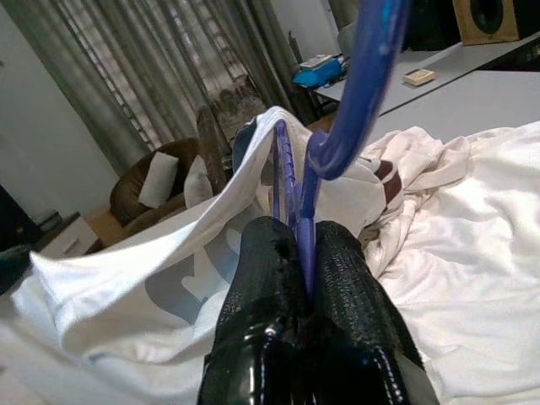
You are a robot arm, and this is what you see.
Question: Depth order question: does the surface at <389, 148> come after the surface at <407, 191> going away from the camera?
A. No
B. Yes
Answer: B. Yes

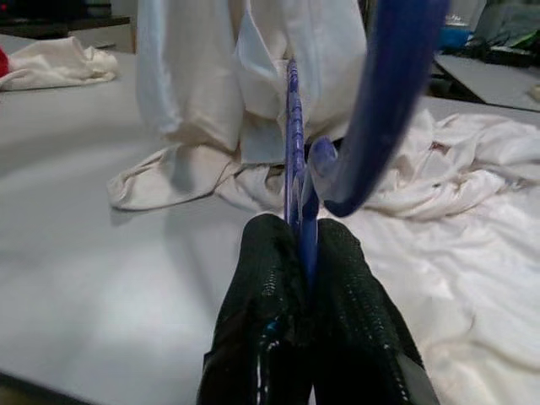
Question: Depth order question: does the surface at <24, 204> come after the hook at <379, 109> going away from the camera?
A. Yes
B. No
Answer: A. Yes

